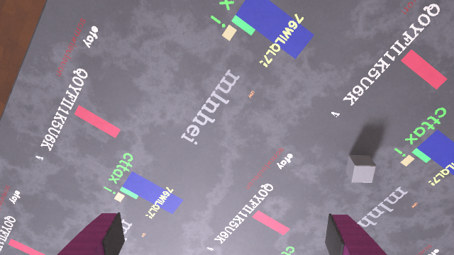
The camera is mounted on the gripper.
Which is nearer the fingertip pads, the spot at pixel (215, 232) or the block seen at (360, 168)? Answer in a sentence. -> Of the two candidates, the spot at pixel (215, 232) and the block seen at (360, 168), the one nearest the TCP is the block seen at (360, 168).
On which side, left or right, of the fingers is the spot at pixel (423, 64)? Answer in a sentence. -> With the gripper as reference, the spot at pixel (423, 64) sits to the right.
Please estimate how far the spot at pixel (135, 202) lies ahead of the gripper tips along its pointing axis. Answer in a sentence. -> In the pointing direction, the distance still to close between the jaws and the spot at pixel (135, 202) is 16.6 centimeters.
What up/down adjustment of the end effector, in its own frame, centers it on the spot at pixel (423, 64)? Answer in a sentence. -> Measured in the wrist cam image, the spot at pixel (423, 64)'s vertical distance from the end effector's aim line is 3.1 centimeters up.
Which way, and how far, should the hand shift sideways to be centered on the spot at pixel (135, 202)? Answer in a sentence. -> To line the gripper up with the spot at pixel (135, 202), it needs to move 9.4 centimeters to the left.
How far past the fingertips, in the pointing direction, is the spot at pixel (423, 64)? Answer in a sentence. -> In the pointing direction, the distance still to close between the jaws and the spot at pixel (423, 64) is 15.3 centimeters.
